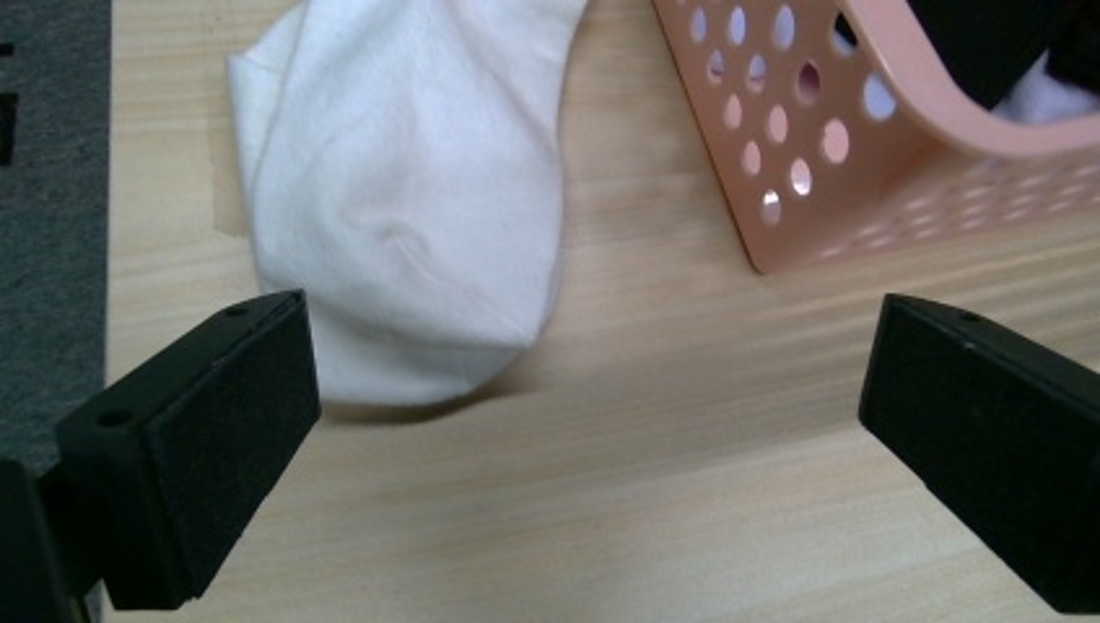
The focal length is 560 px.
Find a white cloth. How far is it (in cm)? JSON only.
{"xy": [395, 94], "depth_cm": 15.3}
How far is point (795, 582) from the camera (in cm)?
14.5
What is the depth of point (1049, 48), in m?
0.179
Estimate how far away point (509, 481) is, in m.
0.145
